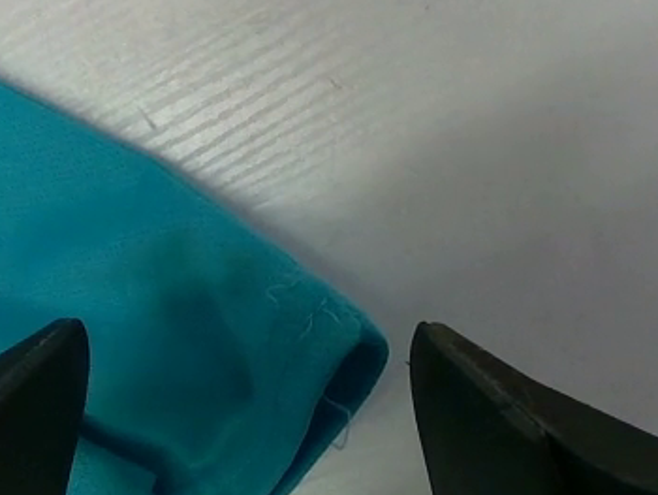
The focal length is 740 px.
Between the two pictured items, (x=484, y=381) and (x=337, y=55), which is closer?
(x=484, y=381)

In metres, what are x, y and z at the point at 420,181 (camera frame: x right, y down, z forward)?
(0.020, -0.015, 0.172)

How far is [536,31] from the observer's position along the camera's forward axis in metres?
0.167

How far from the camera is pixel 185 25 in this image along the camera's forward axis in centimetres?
17.0

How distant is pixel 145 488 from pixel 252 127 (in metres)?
0.090

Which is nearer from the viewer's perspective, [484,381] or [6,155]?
[484,381]

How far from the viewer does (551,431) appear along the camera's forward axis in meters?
0.090

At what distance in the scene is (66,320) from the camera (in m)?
0.140

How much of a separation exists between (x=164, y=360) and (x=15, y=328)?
0.039 m

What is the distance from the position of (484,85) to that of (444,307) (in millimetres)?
51

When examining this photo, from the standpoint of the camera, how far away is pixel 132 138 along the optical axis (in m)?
0.174

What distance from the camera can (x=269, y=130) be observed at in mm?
172

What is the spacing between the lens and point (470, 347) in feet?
0.417

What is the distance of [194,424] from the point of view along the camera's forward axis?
17.8 cm

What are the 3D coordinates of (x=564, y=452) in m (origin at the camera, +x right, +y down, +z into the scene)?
(0.025, 0.022, 0.083)

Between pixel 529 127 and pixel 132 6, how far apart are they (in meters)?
0.095

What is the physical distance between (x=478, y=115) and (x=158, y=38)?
7.6cm

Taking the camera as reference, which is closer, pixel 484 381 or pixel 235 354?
pixel 484 381

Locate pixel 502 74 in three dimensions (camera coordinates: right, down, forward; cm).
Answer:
(3.8, -3.8, 16.8)

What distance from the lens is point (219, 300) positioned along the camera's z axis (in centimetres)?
17.3
